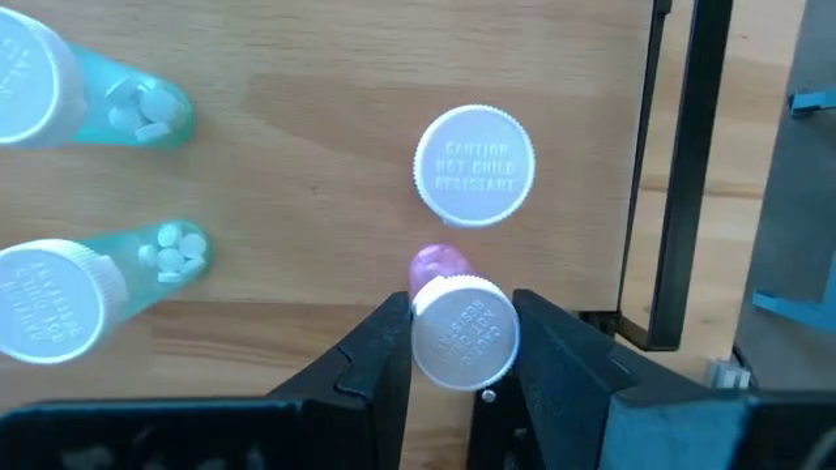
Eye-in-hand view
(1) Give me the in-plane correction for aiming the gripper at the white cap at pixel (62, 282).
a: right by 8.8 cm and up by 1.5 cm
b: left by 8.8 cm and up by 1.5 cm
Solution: b
